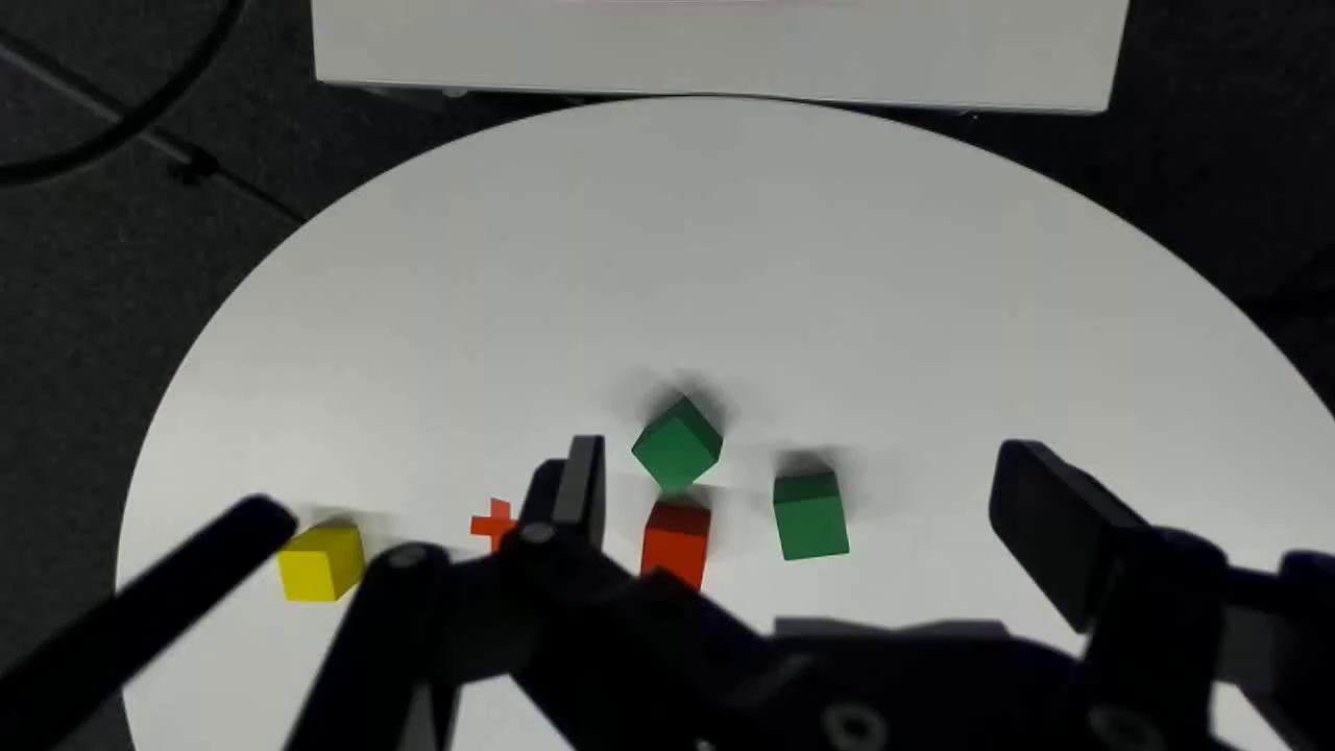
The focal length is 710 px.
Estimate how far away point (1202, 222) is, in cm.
113.4
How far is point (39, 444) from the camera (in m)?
1.665
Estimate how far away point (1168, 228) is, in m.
1.145
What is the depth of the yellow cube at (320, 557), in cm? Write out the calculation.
True size ≈ 6.7 cm
Edges: (317, 527), (326, 600)
Size in pixels = √((326 - 317)² + (600 - 527)²) = 74 px
Distance from the camera = focal length × true size / size in pixels = 710 × 6.7 / 74 = 64.3 cm
